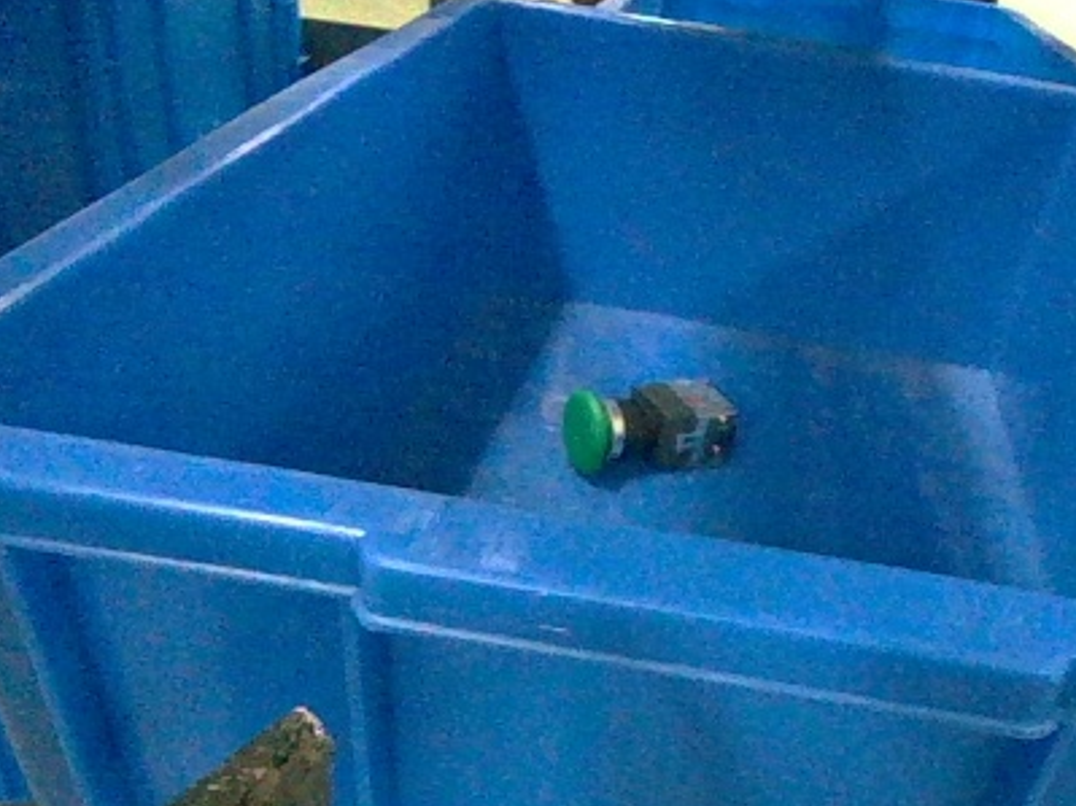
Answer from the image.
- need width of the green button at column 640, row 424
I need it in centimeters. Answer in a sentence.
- From the image, the width of the green button at column 640, row 424 is estimated at 4.3cm.
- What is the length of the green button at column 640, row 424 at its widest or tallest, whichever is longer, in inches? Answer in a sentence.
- The length of the green button at column 640, row 424 is about 3.2in.
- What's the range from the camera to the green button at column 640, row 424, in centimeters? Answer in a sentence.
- From the lens, the green button at column 640, row 424 is about 51.0cm away.
